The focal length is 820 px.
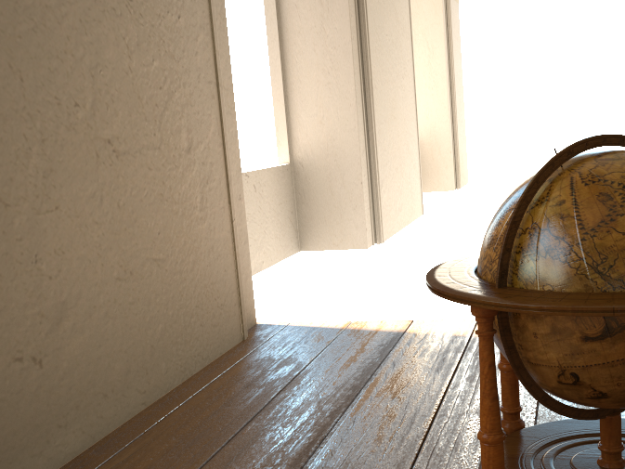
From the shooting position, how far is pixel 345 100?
10234mm

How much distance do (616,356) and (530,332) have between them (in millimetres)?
274

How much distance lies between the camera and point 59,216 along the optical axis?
4.18 metres

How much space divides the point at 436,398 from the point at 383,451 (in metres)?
0.77

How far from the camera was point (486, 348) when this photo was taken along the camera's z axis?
2.62 metres

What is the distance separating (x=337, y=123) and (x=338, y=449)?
6796 millimetres

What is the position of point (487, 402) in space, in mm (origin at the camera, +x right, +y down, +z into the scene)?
(568, 547, 2639)

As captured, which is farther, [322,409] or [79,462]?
[322,409]

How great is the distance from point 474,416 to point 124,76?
274 cm

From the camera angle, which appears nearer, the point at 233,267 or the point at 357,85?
the point at 233,267

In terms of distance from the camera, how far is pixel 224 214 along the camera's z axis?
239 inches

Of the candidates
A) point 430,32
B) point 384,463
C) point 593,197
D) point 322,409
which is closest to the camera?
point 593,197

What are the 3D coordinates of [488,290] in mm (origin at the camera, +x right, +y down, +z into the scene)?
(564, 179, 2616)

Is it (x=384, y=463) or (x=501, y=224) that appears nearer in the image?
(x=501, y=224)

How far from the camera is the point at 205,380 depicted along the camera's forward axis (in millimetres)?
5327

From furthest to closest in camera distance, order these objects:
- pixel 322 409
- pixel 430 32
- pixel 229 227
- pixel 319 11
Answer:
pixel 430 32, pixel 319 11, pixel 229 227, pixel 322 409

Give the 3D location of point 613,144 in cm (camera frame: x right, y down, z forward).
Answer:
(105, -31, 282)

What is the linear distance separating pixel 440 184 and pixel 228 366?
12.9 meters

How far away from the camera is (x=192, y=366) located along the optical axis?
5473 mm

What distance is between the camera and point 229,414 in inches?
182

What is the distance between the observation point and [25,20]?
13.1 feet

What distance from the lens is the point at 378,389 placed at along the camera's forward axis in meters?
4.81

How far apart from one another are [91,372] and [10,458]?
712 millimetres
